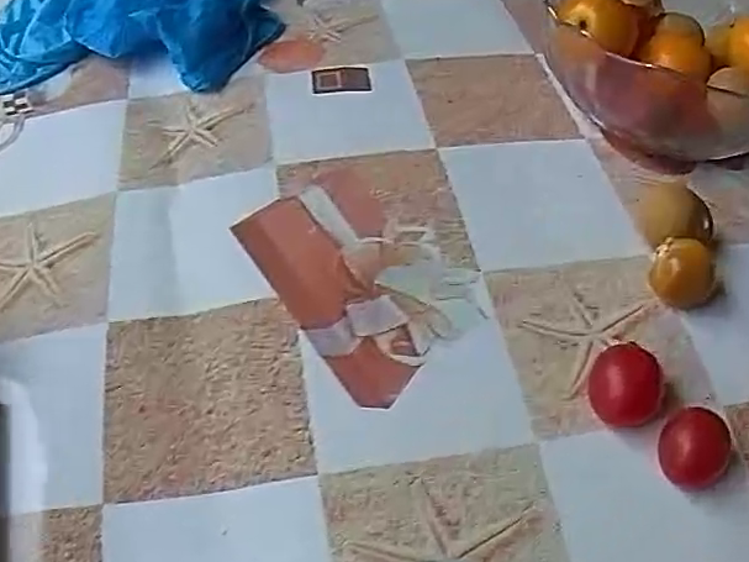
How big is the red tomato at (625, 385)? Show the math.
Real size ≈ 2.4 cm
Opposite edges: (625, 342), (625, 426)
Size in pixels = 426 − 342 = 84 px
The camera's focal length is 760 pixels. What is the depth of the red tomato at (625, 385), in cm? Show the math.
Depth = focal length × real size ÷ size in pixels = 760 × 2.4 ÷ 84 = 21.7 cm
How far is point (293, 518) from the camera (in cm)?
20.6
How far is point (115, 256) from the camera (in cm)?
26.2
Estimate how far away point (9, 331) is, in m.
0.25
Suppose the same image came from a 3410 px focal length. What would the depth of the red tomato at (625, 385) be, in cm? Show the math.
Depth = focal length × real size ÷ size in pixels = 3410 × 2.4 ÷ 84 = 97.4 cm
